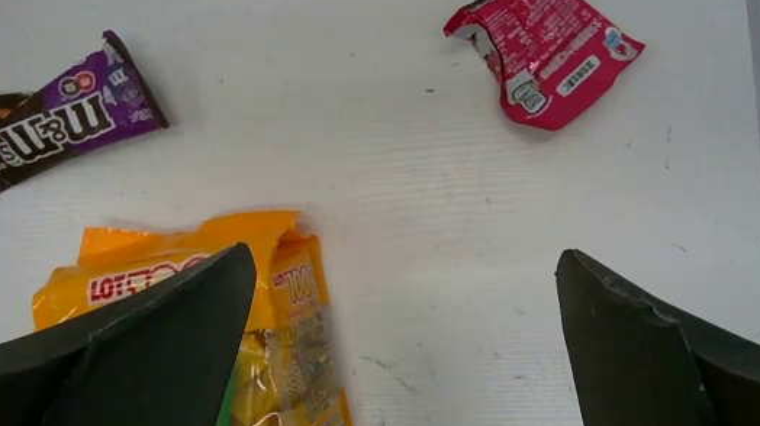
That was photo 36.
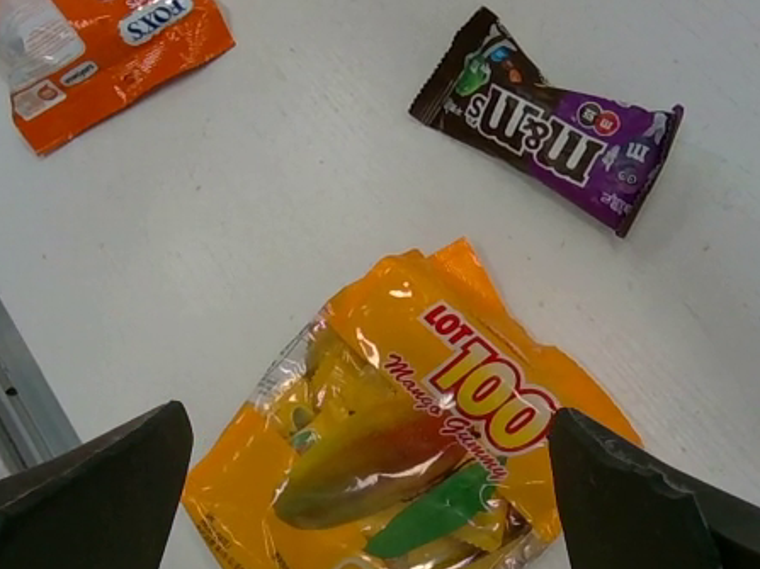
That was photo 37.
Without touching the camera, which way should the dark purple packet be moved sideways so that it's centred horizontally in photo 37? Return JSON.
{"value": "left"}

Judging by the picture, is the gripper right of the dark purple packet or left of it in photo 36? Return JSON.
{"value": "right"}

